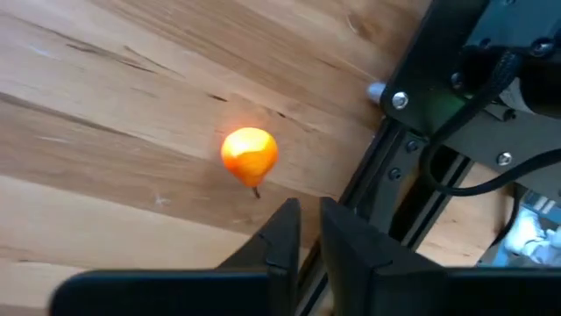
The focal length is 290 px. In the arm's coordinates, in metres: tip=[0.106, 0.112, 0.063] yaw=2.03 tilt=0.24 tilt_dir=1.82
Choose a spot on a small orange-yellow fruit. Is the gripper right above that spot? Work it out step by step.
Small orange-yellow fruit: at (250, 150)
Going straight down, the gripper lands at: (275, 139)
Gap right in the image ≈ -0.018 m
Gap up in the image ≈ 0.003 m
Image right, in the arm's axes = (cos(yaw), sin(yaw)) = (cos(2.03), sin(2.03)) = (-0.443, 0.896)
Image up, in the arm's axes = (-sin(yaw), cos(yaw)) = (-0.896, -0.443)
Move = gap right * image right + gap up * image up = -0.018 * (-0.443, 0.896) + 0.003 * (-0.896, -0.443) = (0.005, -0.017) m
New position = tip + move = (0.106, 0.112) + (0.005, -0.017) = (0.111, 0.095) m
Length of the move = sqrt(0.005^2 + (-0.017)^2) = 0.018 m
Lined up (within 0.02 m)? 0.018 < 0.02, so yes
